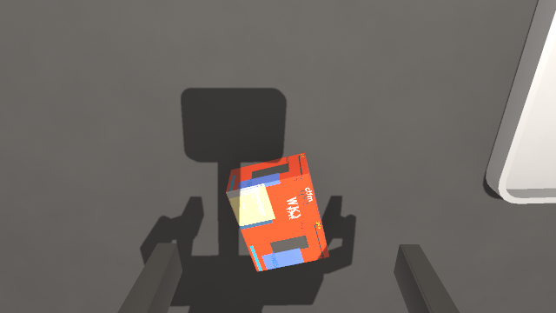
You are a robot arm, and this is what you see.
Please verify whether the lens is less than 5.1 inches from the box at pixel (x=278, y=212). No
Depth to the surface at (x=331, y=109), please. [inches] ~8.2 inches
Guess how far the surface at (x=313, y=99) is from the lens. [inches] ~8.0 inches
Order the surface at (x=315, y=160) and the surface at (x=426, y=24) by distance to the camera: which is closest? The surface at (x=426, y=24)
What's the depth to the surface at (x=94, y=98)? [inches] ~8.0 inches
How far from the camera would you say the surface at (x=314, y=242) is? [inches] ~8.6 inches
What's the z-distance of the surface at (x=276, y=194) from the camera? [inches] ~7.9 inches
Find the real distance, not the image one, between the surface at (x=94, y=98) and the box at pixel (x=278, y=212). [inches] ~5.4 inches
